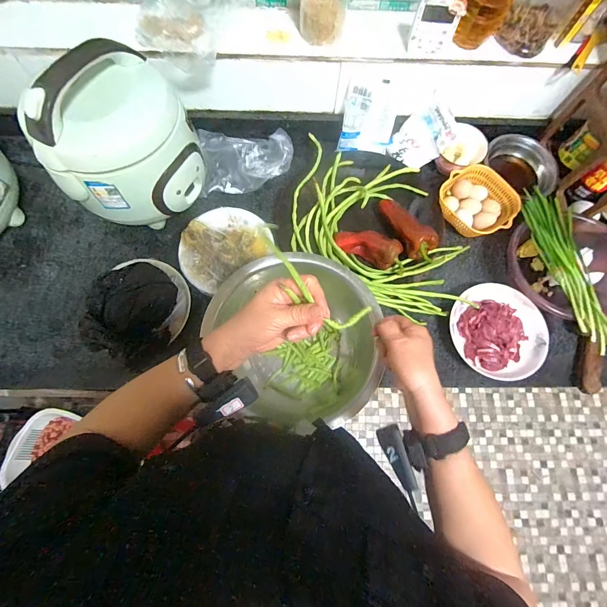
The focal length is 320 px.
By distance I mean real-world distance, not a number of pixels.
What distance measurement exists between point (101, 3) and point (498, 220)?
88.3 centimetres

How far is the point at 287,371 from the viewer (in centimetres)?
59.2

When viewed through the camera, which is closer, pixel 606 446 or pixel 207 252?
pixel 207 252

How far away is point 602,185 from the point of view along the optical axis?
2.113 feet

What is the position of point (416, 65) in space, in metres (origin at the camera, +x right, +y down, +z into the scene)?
(0.214, -0.451, 0.601)

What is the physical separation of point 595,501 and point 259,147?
177.1cm

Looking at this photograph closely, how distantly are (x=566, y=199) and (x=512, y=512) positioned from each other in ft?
3.926

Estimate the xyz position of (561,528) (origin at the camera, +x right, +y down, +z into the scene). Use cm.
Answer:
(99.7, 86.8, 122.8)

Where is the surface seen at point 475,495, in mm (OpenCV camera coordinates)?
(189, 211, 349)

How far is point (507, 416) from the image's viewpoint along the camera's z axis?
4.383 feet

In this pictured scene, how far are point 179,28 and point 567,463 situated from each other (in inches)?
73.21

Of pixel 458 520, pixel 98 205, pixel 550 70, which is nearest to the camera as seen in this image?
pixel 458 520

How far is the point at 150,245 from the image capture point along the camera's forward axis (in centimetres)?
67.9

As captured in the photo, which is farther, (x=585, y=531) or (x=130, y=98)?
(x=585, y=531)

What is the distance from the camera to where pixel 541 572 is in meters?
1.188

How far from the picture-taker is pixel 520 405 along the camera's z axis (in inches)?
53.14

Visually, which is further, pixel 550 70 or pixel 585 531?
pixel 585 531

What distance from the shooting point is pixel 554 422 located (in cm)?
133.9

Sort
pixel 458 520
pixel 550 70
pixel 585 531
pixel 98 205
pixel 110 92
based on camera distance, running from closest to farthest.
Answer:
pixel 458 520
pixel 110 92
pixel 98 205
pixel 550 70
pixel 585 531

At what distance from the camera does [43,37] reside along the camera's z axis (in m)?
0.592

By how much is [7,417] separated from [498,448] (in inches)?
69.90

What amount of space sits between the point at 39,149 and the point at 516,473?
1.740 m

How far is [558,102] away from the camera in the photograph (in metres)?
0.665
